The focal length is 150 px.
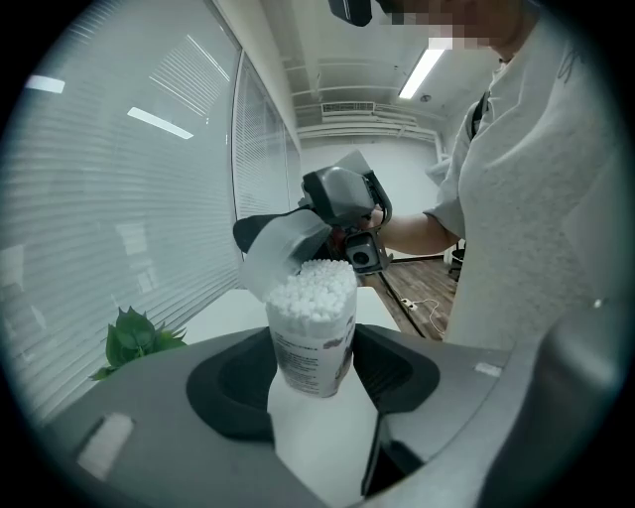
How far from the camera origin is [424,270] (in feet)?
8.279

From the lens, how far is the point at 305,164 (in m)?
2.638

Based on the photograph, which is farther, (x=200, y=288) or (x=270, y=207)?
(x=270, y=207)

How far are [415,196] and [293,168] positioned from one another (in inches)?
97.44

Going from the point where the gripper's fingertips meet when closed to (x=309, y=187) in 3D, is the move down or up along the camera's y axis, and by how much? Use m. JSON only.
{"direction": "up", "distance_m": 0.087}

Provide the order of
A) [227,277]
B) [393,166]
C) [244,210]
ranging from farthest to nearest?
[393,166], [244,210], [227,277]

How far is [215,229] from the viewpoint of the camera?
0.547 metres

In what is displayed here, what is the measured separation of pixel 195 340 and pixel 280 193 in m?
1.334

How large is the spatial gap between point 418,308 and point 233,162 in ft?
6.919

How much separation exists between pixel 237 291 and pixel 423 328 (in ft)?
5.157

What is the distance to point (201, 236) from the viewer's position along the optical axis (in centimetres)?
47.2

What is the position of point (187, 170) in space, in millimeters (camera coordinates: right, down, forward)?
(-444, -287, 376)

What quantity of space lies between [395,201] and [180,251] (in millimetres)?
3256

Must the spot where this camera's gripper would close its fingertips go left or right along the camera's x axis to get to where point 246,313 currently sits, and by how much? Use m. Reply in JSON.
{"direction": "left", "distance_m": 0.223}

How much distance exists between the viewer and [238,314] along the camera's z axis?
1.342 ft

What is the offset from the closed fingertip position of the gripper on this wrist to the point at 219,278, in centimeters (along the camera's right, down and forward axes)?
(-41.3, 4.8, 44.8)

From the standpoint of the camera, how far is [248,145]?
752 millimetres

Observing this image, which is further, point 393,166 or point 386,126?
point 393,166

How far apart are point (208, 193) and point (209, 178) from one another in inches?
2.69

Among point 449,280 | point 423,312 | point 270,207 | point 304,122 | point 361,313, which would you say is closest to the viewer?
point 361,313

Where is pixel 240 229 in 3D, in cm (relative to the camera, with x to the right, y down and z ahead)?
(-5.5, -1.8, 10.1)

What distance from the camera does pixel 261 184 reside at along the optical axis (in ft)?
3.137

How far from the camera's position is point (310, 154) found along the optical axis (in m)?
2.608

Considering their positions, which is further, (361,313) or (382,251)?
(361,313)

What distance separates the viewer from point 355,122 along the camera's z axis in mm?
2039

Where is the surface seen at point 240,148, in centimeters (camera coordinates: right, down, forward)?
(-42.0, -58.4, 67.3)

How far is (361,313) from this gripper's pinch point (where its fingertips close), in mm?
319
